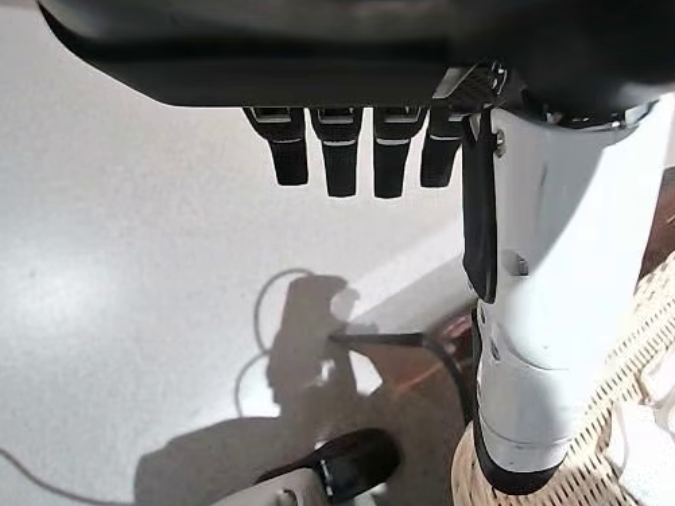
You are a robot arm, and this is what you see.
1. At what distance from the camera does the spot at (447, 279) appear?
23.7 inches.
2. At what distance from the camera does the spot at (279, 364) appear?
22.9 inches.
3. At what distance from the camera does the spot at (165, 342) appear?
22.7 inches.
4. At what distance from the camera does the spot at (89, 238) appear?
23.5 inches.
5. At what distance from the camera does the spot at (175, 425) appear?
22.1 inches.
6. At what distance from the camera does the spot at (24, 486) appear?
21.2 inches.
